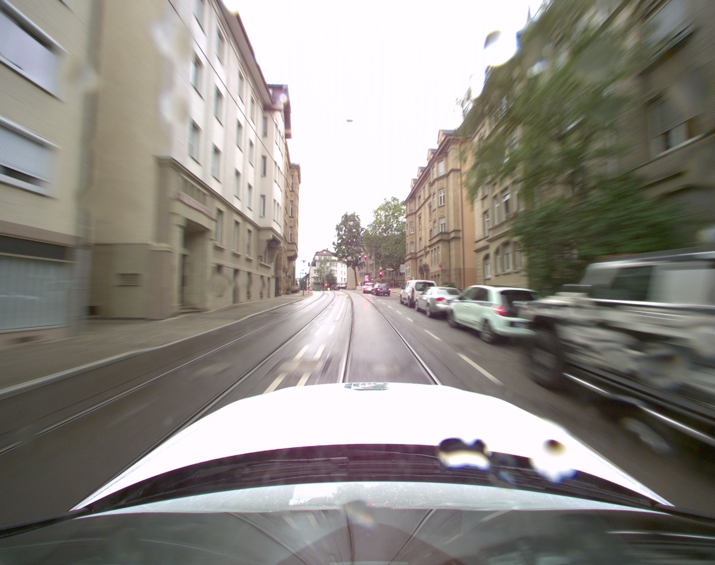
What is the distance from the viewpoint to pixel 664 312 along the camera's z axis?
2.53m

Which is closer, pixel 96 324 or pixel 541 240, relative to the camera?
pixel 541 240

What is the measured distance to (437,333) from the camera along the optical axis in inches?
314

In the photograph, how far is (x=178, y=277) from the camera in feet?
37.3

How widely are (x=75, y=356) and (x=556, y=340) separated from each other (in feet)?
28.8

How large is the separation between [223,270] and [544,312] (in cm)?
1588

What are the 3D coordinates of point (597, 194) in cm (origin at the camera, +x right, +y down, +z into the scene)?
(648, -235, 740)

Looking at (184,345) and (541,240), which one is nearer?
(184,345)

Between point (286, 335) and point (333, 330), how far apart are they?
148 cm

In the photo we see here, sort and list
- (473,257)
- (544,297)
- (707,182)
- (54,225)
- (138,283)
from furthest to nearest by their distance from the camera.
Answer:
(473,257) → (138,283) → (707,182) → (54,225) → (544,297)

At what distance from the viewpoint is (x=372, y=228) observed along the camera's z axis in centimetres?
7222

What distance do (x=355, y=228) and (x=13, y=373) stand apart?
73937 mm

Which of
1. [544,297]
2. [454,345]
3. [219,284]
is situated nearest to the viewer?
[544,297]

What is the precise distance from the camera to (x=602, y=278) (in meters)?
3.25

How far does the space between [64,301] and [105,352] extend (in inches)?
127

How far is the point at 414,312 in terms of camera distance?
1380cm

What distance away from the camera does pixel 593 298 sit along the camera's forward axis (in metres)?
3.27

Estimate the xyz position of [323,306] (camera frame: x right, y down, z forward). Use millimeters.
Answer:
(-2400, 1600, 16685)

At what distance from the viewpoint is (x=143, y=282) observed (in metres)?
10.8

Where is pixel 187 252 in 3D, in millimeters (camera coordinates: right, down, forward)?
(-8700, -1389, 13339)

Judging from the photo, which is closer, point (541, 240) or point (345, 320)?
point (541, 240)

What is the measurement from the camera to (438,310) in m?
11.6

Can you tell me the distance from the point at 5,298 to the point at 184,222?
6.53 metres
